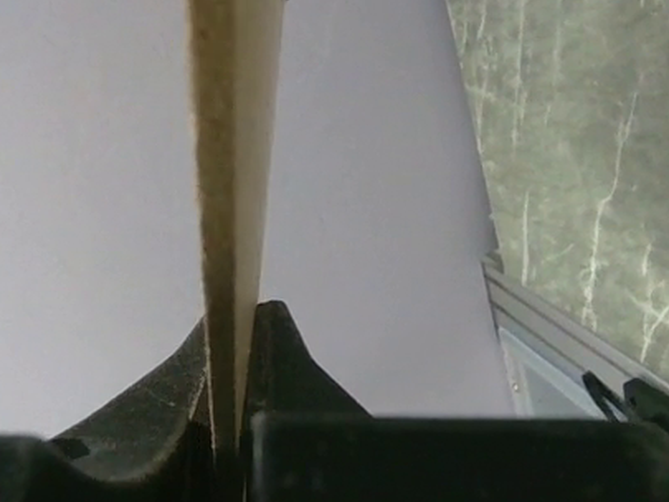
Please tell me the depth of the surface at <146, 253> as seen from the camera.
around 57.6 centimetres
Depth estimate for the surface at <534, 17>, please.
around 46.7 centimetres
If I'm looking through this camera, how far away is the surface at <113, 0>?
around 50.4 centimetres
The surface at <653, 316> closer than the surface at <35, 296>?
yep
How far away from the viewer does the surface at <134, 331> sit?
around 59.6 centimetres
Give me the depth of the surface at <346, 340>.
around 67.0 centimetres
Report the point-to-point distance between the surface at <35, 296> and the surface at <346, 340>.
around 27.7 centimetres
So how far is the surface at <146, 253> from the surface at <653, 316>?
around 37.4 centimetres
